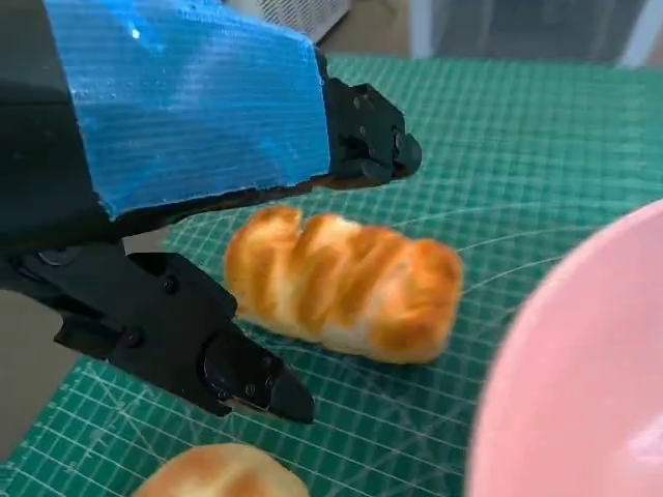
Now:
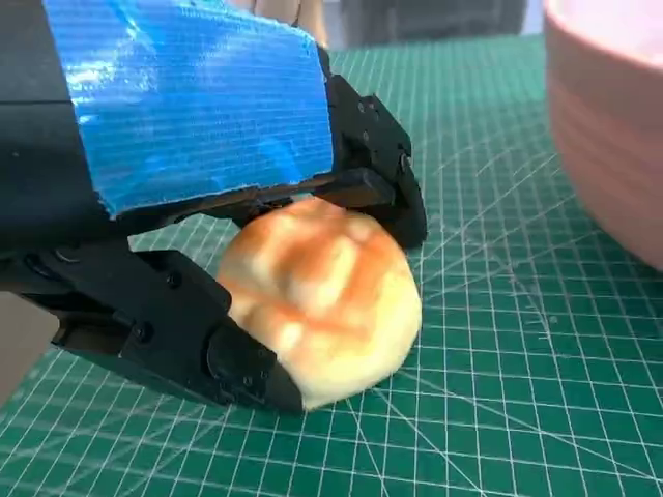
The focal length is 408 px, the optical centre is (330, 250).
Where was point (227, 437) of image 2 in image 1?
out of view
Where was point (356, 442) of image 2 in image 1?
out of view
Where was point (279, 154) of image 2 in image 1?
moved
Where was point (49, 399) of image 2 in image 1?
out of view
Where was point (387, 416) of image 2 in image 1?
out of view
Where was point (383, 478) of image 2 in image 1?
out of view
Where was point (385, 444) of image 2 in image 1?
out of view
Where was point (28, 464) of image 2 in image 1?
out of view
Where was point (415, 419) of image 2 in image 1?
out of view
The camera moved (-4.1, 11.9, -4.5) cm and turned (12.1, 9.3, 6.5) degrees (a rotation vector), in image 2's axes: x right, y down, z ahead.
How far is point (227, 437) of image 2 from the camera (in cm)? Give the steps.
Same point in image 1: out of view, so can't triangulate
Estimated depth ≈ 13.9 cm
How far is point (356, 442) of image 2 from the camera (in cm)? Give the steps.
Same point in image 1: out of view, so can't triangulate
Estimated depth ≈ 13.1 cm
